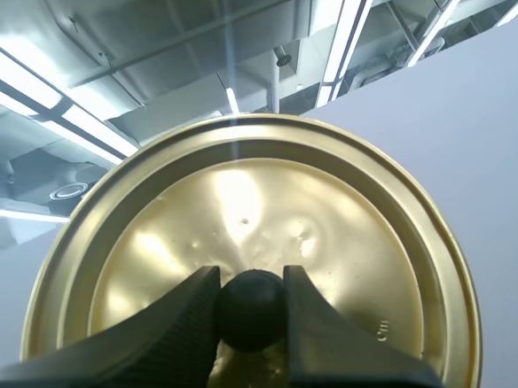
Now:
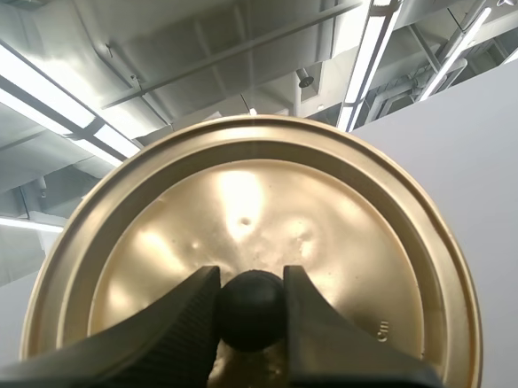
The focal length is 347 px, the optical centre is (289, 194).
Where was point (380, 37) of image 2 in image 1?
[358, 14]
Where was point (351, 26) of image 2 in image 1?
[329, 2]
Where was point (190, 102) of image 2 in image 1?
[163, 81]
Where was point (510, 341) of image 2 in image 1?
hidden
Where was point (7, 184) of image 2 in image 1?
out of view
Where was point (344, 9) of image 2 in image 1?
out of view
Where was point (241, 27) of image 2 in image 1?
[214, 2]
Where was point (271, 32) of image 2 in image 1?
[246, 7]
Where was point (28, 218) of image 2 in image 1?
out of view
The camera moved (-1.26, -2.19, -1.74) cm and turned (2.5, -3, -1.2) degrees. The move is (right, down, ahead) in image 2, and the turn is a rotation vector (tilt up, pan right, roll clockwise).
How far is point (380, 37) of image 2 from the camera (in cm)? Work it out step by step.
In image 1: (358, 14)
Lens distortion: small
Without the rotation = (358, 14) rotated by (-2.5, 3, 1.2) degrees = (379, 32)
Shift in y = 32 - 37 = -5 px, too small to triangulate
Estimated depth ~ 134.3 cm
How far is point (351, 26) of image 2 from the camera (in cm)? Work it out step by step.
In image 1: (329, 2)
Lens distortion: small
Without the rotation = (329, 2) rotated by (-2.5, 3, 1.2) degrees = (350, 21)
Shift in y = 21 - 26 = -5 px, too small to triangulate
Estimated depth ~ 190.0 cm
